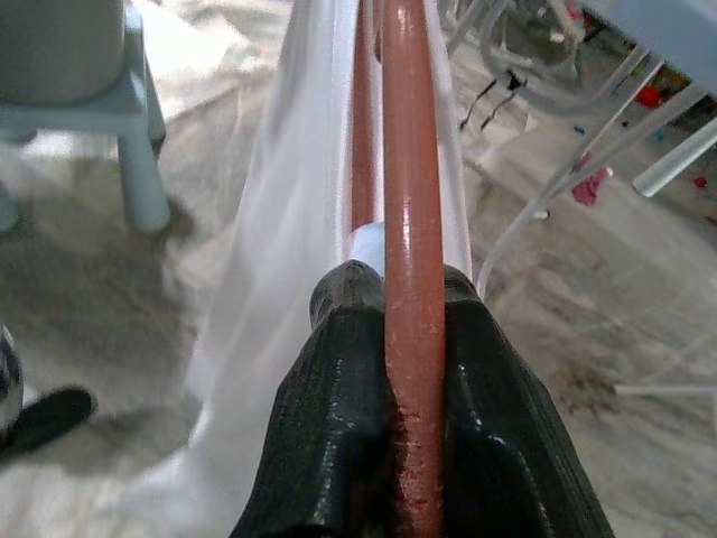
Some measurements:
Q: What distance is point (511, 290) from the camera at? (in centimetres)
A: Close to 114.7 centimetres.
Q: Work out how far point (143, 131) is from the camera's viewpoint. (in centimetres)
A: I'd say 78.3 centimetres.
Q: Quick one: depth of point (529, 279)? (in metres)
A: Roughly 1.189 metres.
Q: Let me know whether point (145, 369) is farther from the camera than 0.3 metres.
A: yes
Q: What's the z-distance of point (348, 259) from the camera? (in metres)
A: Point (348, 259) sits about 0.097 metres away.
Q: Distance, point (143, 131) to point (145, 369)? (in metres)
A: Roughly 0.414 metres in a straight line.
